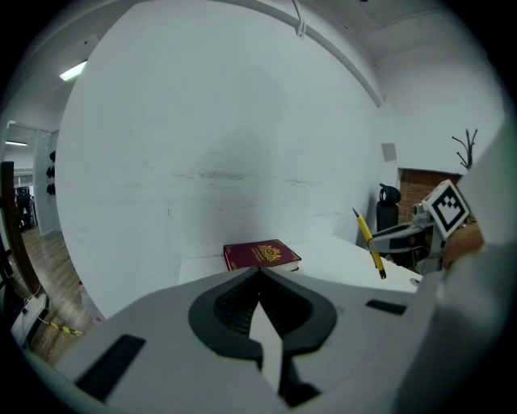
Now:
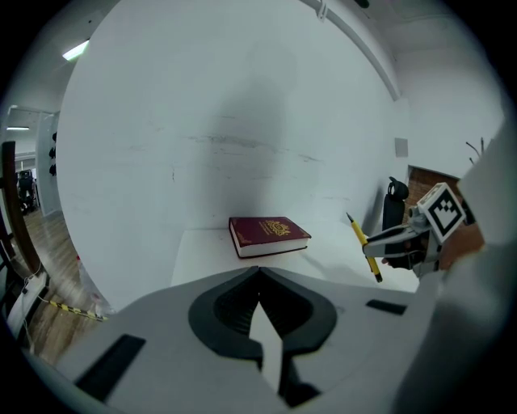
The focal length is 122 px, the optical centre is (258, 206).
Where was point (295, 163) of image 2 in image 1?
[282, 189]
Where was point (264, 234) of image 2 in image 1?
[256, 260]
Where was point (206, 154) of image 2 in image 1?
[197, 189]
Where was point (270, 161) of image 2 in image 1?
[258, 190]
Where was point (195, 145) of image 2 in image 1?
[186, 182]
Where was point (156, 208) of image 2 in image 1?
[154, 240]
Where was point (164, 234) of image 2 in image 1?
[163, 264]
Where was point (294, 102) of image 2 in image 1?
[277, 130]
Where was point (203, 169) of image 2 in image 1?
[196, 203]
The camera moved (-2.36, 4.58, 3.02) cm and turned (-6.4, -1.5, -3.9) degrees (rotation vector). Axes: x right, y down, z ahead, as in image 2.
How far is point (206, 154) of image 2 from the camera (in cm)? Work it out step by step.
In image 1: (197, 189)
Lens distortion: too large to triangulate
Depth ≈ 31.8 cm
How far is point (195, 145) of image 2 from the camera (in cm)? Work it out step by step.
In image 1: (186, 182)
Lens distortion: too large to triangulate
Depth ≈ 30.0 cm
